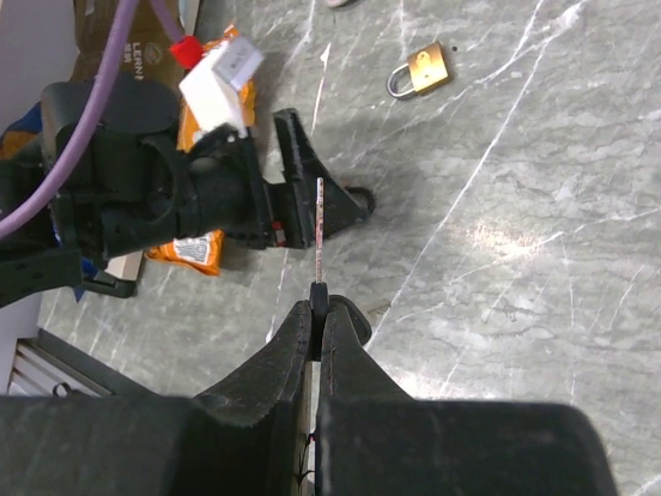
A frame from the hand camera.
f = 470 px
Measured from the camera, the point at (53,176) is 24.6 cm away.
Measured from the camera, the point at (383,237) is 42.9 cm away.
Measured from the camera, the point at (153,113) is 26.6 cm away.
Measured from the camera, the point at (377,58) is 45.7 cm away.
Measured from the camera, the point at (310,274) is 47.2 cm away.
